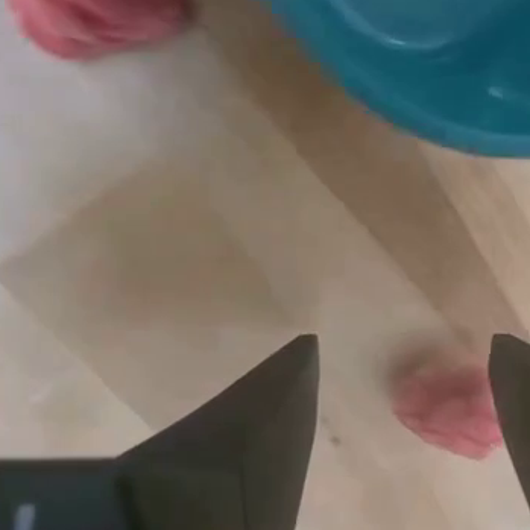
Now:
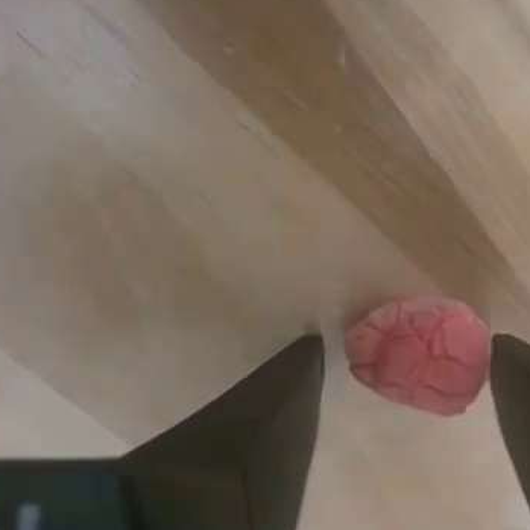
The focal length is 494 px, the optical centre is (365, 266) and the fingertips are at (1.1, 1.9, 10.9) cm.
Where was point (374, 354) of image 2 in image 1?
[422, 407]
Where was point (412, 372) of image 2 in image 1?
[452, 424]
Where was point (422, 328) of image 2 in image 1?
[462, 389]
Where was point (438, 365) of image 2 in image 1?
[473, 419]
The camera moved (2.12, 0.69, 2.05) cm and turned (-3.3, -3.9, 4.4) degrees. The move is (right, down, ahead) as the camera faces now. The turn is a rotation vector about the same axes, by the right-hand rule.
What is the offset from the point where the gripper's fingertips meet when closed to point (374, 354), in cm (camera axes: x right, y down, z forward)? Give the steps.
Match in image 1: (422, 407)
Lens distortion: small
Without the rotation = (422, 407) rotated by (3.3, 3.9, -4.4) degrees = (465, 372)
Shift in x = 465 − 374 = 91 px
Pixels from centre = 465 − 365 = 100 px
Depth = (focal length × move right − pixels from centre × move ahead) ÷ shift = (494 × 2.12 − 100 × 2.05) ÷ 91 = (1047.28 − 205) ÷ 91 = 842.28 ÷ 91 = 9.3 cm
Right of the camera = (x − centre x) × depth ÷ focal length = (374 − 365) × 9.3 ÷ 494 = 0.2 cm
Down from the camera = (y − centre y) × depth ÷ focal length = (354 − 266) × 9.3 ÷ 494 = 1.7 cm
Offset = (right, down, depth) − fingertips = (0.2, 1.7, 9.3) − (1.1, 1.9, 10.9) = (-0.9, -0.2, -1.6) cm
Between the fingers? yes
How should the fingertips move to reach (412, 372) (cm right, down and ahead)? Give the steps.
Match in image 1: (452, 424)
Lens distortion: small
Without the rotation = (452, 424) rotated by (3.3, 3.9, -4.4) degrees = (496, 387)
Shift in x = 496 − 412 = 84 px
Pixels from centre = 496 − 365 = 131 px
Depth = (focal length × move right − pixels from centre × move ahead) ÷ shift = (494 × 2.12 − 131 × 2.05) ÷ 84 = (1047.28 − 268.55) ÷ 84 = 778.73 ÷ 84 = 9.3 cm
Right of the camera = (x − centre x) × depth ÷ focal length = (412 − 365) × 9.3 ÷ 494 = 0.9 cm
Down from the camera = (y − centre y) × depth ÷ focal length = (372 − 266) × 9.3 ÷ 494 = 2.0 cm
Offset = (right, down, depth) − fingertips = (0.9, 2.0, 9.3) − (1.1, 1.9, 10.9) = (-0.2, 0.1, -1.6) cm
Between the fingers? yes
